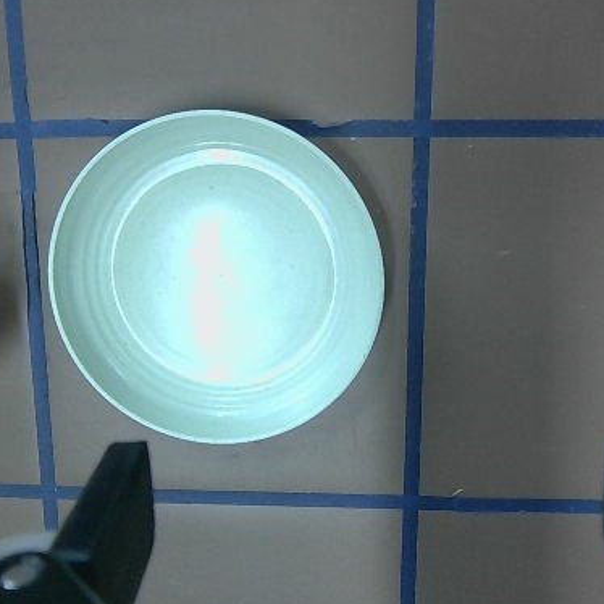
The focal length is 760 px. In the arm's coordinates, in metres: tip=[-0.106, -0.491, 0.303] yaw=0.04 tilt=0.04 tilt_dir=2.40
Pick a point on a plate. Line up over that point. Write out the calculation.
Plate: pixel (218, 278)
Going straight down, the gripper lands at: (369, 253)
Offset right in the picture ≈ -0.090 m
Offset up in the picture ≈ -0.015 m
Picture right, in the arm's axes = (cos(yaw), sin(yaw)) = (cos(0.04), sin(0.04)) = (0.999, 0.040)
Picture up, in the arm's axes = (-sin(yaw), cos(yaw)) = (-0.040, 0.999)
Move = offset right · picture right + offset up · picture up = -0.090 · (0.999, 0.040) + (-0.015) · (-0.040, 0.999) = (-0.089, -0.019) m
Target = tip + move = (-0.106, -0.491) + (-0.089, -0.019) = (-0.195, -0.510) m
Distance to move = √((-0.089)² + (-0.019)²) = 0.091 m
Lined up before the move (within 0.02 m)? 0.091 ≥ 0.02, so no
